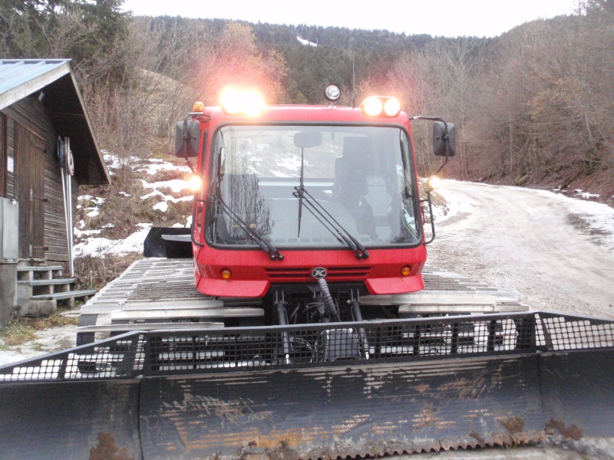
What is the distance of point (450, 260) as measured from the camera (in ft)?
42.4

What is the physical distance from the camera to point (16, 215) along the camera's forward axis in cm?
895

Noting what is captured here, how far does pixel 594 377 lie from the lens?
10.6 feet

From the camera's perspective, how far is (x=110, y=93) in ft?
72.2

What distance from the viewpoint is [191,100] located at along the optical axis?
25266mm

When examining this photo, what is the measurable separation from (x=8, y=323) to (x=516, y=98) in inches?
1310

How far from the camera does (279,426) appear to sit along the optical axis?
2.98 metres

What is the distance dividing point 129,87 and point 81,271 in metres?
12.8

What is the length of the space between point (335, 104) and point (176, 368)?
3122 mm

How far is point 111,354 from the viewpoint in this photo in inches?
118

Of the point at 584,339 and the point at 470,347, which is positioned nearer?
the point at 470,347

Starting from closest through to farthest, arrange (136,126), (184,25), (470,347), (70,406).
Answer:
(70,406), (470,347), (136,126), (184,25)

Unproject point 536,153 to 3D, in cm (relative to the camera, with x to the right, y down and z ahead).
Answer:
(1460, -487, 3297)

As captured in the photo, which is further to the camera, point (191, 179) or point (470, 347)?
point (191, 179)

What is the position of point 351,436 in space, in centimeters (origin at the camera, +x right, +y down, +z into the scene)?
(26, 120, 301)

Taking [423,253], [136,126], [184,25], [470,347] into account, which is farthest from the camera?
[184,25]

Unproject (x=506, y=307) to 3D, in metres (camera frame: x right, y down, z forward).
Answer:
(1.53, 0.59, 3.98)

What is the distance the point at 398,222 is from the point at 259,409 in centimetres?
180

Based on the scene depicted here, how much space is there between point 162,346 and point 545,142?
1243 inches

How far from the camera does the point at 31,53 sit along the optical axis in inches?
782

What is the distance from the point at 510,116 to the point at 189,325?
3615 centimetres

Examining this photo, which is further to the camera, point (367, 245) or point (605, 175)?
point (605, 175)

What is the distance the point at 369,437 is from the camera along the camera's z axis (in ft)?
9.90
